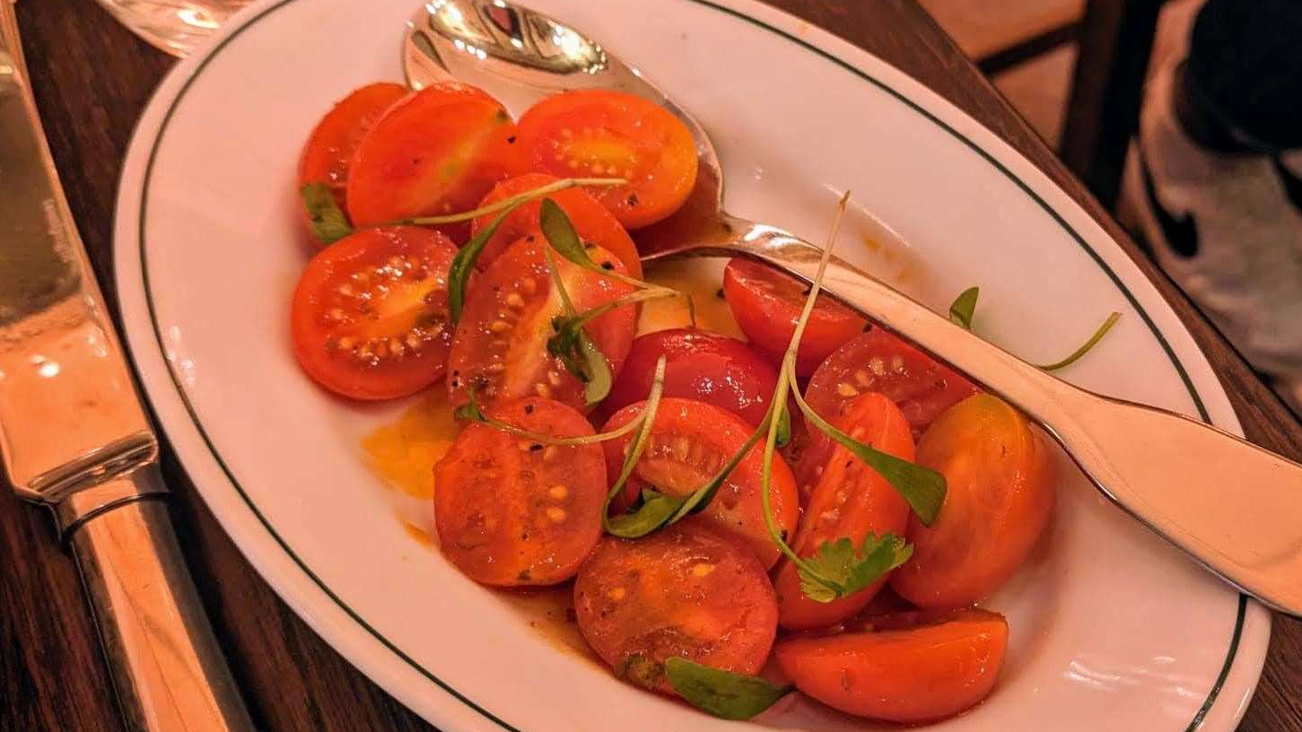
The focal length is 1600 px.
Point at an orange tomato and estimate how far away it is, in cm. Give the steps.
Pixel: (900, 663)
Opposite edges: (782, 669), (1001, 657)
Apparent span = sqrt((1001 - 782)^2 + (669 - 657)^2) = 219 px
Actual span ≈ 3.5 cm
Depth = focal length * actual span / apparent span = 1600 * 3.5 / 219 = 25.6 cm
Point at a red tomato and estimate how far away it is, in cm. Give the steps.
Pixel: (846, 510)
Opposite edges: (802, 627), (890, 401)
Apparent span = sqrt((890 - 802)^2 + (627 - 401)^2) = 243 px
Actual span ≈ 4.1 cm
Depth = focal length * actual span / apparent span = 1600 * 4.1 / 243 = 27.0 cm
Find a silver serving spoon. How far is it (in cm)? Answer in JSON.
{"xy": [1102, 437], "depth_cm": 27.1}
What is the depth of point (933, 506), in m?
0.269
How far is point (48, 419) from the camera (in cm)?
27.6
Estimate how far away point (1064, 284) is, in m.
0.302
